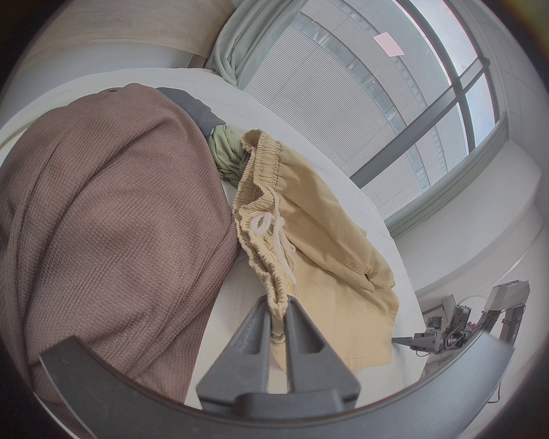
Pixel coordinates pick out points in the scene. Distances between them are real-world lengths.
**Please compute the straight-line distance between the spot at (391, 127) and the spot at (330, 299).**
My estimate is 160.4 centimetres.

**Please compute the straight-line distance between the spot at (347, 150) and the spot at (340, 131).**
My estimate is 20.3 centimetres.

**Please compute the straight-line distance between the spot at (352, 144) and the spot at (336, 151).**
My estimate is 16.5 centimetres.

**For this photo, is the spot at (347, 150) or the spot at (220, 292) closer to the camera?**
Going with the spot at (220, 292).

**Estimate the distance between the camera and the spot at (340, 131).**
108.7 centimetres from the camera.

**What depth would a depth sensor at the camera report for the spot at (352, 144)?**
That's 116.0 centimetres.

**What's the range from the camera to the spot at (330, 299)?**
Maybe 19.1 centimetres.

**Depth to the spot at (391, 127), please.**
It's 99.6 centimetres away.

